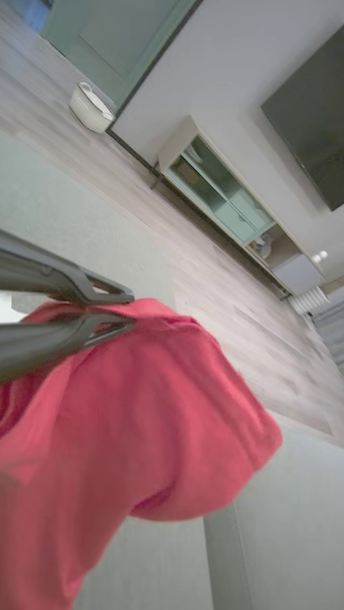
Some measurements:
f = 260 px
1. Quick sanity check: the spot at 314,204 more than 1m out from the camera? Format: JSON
{"estimate": true}
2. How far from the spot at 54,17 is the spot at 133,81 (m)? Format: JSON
{"estimate_m": 0.70}
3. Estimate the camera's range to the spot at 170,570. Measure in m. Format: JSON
{"estimate_m": 0.22}
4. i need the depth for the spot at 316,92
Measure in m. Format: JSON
{"estimate_m": 1.81}
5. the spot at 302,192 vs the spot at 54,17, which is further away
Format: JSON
{"estimate": "spot at 302,192"}
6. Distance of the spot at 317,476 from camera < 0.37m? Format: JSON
{"estimate": false}
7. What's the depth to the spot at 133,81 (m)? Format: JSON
{"estimate_m": 2.03}
